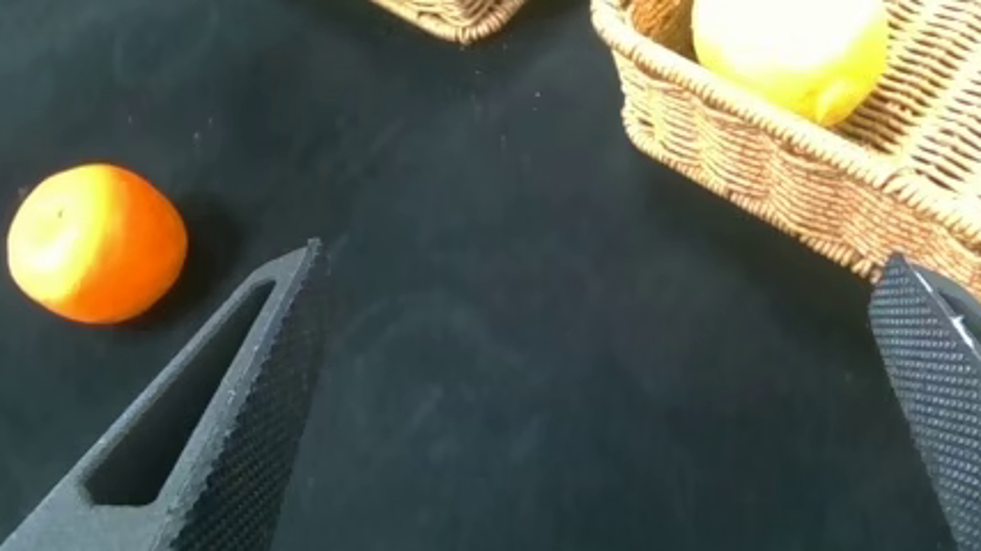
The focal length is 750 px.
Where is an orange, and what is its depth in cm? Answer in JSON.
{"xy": [99, 237], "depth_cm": 32.9}
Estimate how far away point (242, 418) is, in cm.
8.9
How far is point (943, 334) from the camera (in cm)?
10.2
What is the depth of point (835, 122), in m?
0.273
